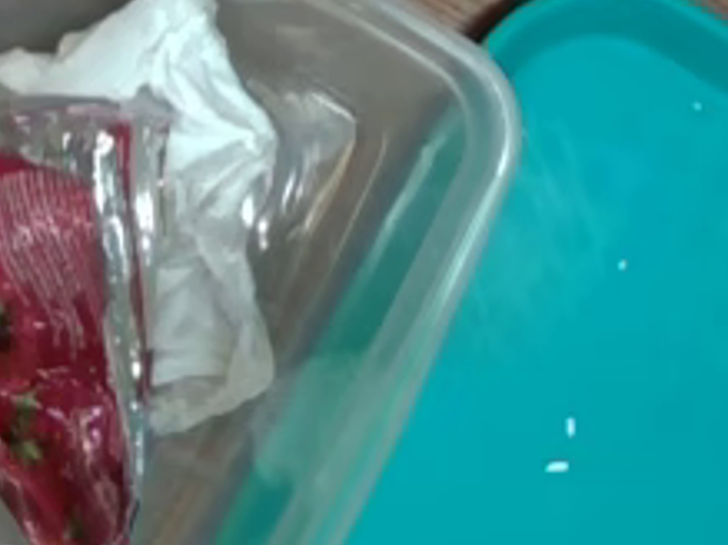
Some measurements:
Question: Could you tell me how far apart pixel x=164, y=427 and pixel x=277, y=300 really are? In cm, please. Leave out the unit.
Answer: 4.7

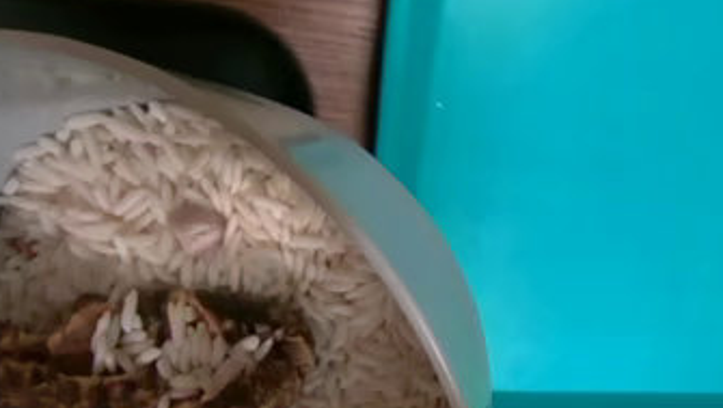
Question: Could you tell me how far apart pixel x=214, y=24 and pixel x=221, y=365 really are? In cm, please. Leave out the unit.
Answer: 11.5

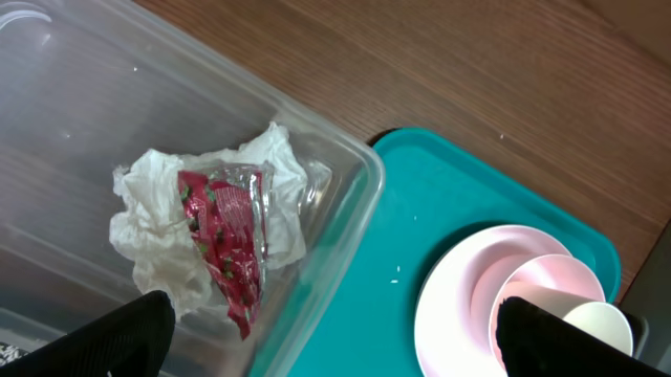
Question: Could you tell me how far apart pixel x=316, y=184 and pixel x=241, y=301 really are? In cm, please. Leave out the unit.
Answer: 11.2

